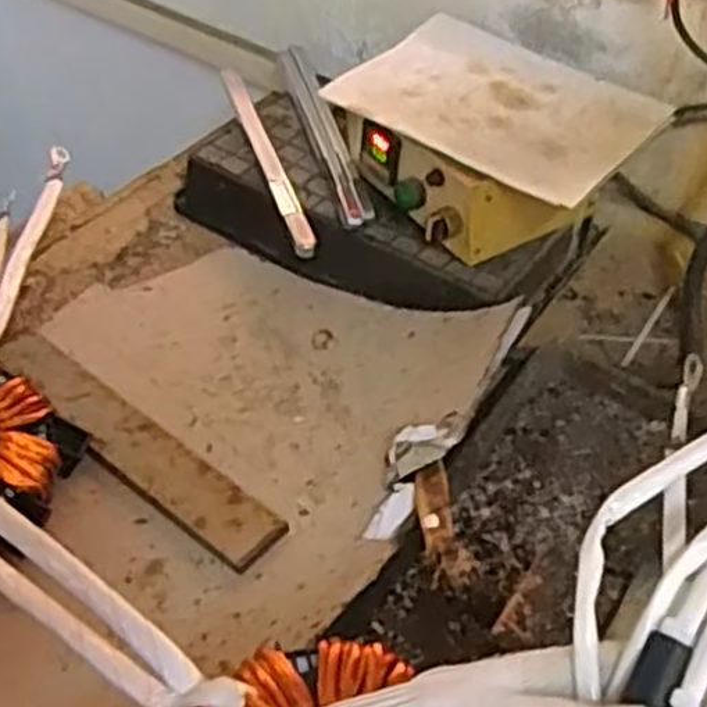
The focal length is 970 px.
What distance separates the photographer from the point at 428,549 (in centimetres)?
64.9

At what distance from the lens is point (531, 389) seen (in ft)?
2.647

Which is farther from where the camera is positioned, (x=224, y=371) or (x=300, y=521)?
(x=224, y=371)

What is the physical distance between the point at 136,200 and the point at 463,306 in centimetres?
36.6

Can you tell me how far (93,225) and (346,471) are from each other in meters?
0.383

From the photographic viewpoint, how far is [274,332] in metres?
0.877

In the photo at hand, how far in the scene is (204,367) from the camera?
0.845 meters

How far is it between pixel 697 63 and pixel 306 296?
41.1cm

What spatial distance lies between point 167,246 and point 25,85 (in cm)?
67.7

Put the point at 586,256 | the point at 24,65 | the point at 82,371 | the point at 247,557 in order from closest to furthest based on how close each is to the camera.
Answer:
the point at 247,557, the point at 82,371, the point at 586,256, the point at 24,65

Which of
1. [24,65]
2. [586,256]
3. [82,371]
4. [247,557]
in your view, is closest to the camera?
[247,557]

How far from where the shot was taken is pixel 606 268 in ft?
3.131

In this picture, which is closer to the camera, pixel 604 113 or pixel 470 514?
pixel 470 514

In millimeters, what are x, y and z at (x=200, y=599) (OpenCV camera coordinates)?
(-108, 173, 681)

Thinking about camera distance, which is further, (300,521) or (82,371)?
(82,371)

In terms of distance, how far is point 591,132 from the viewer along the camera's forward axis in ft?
2.752

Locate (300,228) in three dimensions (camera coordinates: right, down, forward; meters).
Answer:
(-0.047, -0.111, 0.865)

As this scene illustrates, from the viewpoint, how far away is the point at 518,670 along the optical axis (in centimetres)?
37.3

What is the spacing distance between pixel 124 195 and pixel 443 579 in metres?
0.554

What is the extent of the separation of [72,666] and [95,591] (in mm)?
176

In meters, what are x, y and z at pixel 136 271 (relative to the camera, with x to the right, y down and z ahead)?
(-0.208, -0.079, 0.933)

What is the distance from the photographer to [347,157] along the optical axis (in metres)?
0.950

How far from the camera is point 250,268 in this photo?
36.95 inches
